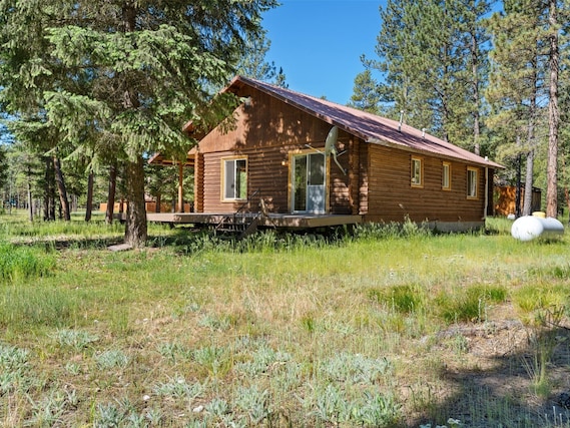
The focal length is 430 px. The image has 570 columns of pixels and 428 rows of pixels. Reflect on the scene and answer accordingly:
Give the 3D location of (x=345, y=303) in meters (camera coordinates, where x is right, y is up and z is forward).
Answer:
(0.69, -1.02, 4.96)

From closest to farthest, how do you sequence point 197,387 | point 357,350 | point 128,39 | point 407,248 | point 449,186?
1. point 197,387
2. point 357,350
3. point 128,39
4. point 407,248
5. point 449,186

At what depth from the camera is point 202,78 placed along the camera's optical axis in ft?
31.3

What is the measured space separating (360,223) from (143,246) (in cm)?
627

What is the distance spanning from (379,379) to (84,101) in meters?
7.17

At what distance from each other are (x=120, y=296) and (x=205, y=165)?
12.5m

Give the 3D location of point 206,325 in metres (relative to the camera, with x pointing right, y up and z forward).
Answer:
(-0.75, -1.06, 4.14)

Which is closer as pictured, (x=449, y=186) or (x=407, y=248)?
(x=407, y=248)

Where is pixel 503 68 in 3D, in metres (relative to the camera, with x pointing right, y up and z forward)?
(8.56, 5.70, 17.11)

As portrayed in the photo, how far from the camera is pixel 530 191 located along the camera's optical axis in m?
25.7

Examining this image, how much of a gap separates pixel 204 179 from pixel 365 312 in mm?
13894

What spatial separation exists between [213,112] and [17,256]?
505 centimetres

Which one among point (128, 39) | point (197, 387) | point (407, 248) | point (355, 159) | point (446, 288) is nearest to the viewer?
point (197, 387)

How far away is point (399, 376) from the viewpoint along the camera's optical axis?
10.0 ft

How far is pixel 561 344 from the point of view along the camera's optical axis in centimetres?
369

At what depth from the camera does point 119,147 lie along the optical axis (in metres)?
8.59

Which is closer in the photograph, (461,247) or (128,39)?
(128,39)

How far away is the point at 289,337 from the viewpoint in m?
3.79

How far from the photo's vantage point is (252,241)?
10820mm

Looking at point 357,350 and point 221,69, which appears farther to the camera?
point 221,69

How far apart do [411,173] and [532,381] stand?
1265 cm

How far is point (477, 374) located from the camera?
3128mm

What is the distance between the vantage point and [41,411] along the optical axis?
2.47 metres
